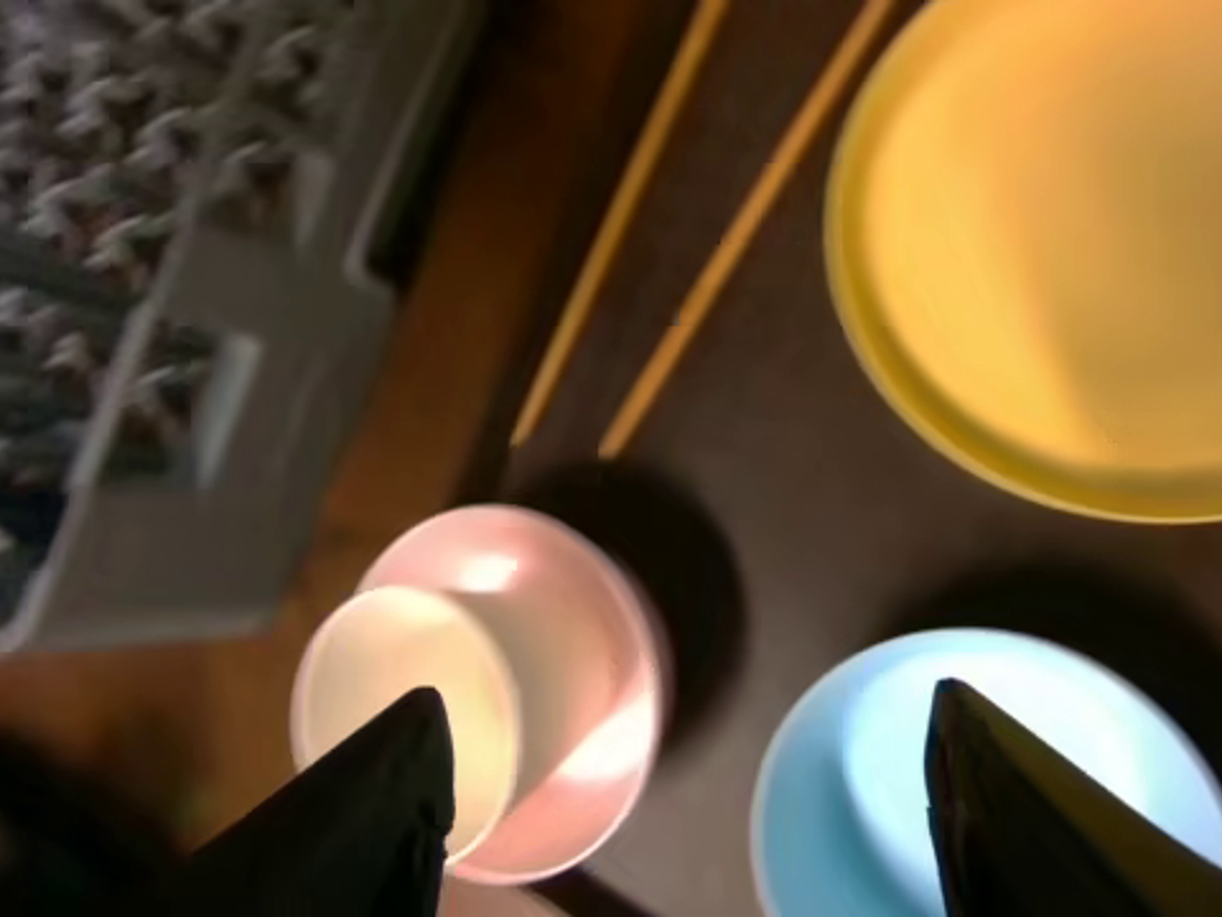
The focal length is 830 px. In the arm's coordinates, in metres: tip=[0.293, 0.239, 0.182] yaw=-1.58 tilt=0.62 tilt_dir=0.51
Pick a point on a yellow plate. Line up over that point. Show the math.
Yellow plate: pixel (1164, 202)
Where the gripper would land: (867, 617)
Error right in the image ~ 0.091 m
Error up in the image ~ 0.129 m
Image right, in the arm's axes = (cos(yaw), sin(yaw)) = (cos(-1.58), sin(-1.58)) = (-0.009, -1.000)
Image up, in the arm's axes = (-sin(yaw), cos(yaw)) = (1.000, -0.009)
Move = error right * image right + error up * image up = 0.091 * (-0.009, -1.000) + 0.129 * (1.000, -0.009) = (0.128, -0.092) m
New position = tip + move = (0.293, 0.239) + (0.128, -0.092) = (0.421, 0.147) m
Distance to move = sqrt(0.128**2 + (-0.092)**2) = 0.158 m
Lined up before the move (within 0.02 m)? 0.158 >= 0.02, so no
